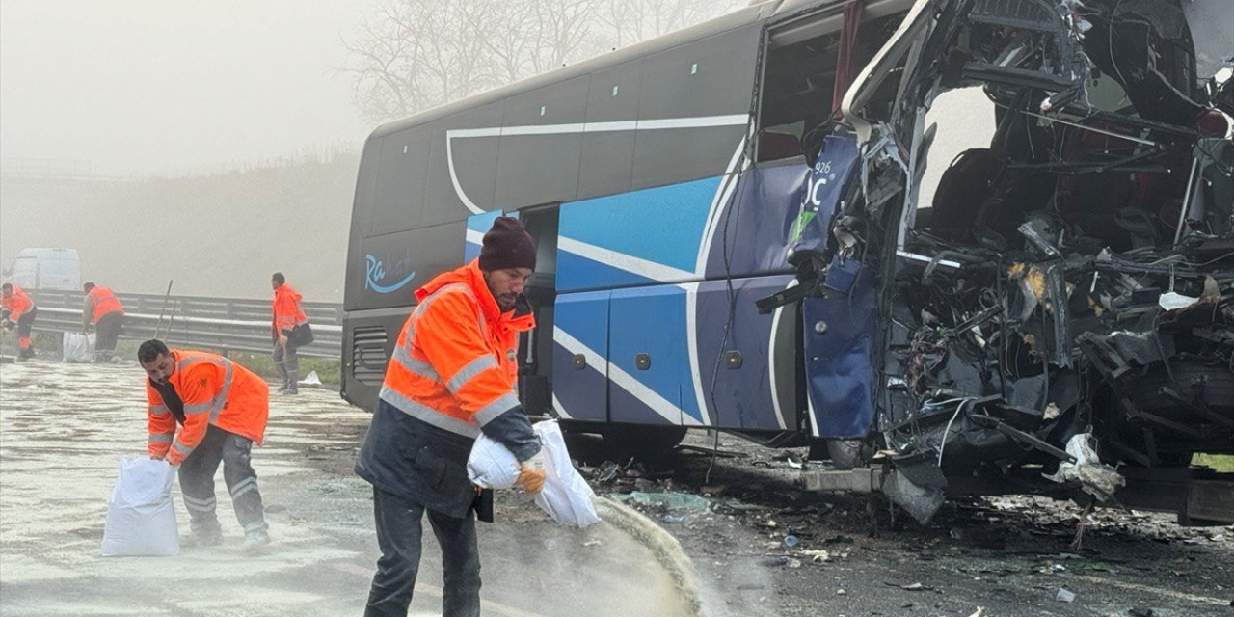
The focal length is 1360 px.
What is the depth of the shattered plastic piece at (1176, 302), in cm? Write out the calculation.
Endpoints: (1158, 304), (1198, 297)
True size: about 19.6 cm
Apparent size = sqrt((1198 - 1158)^2 + (304 - 297)^2) = 41 px
Depth = focal length * true size / apparent size = 1360 * 19.6 / 41 = 650.1 cm
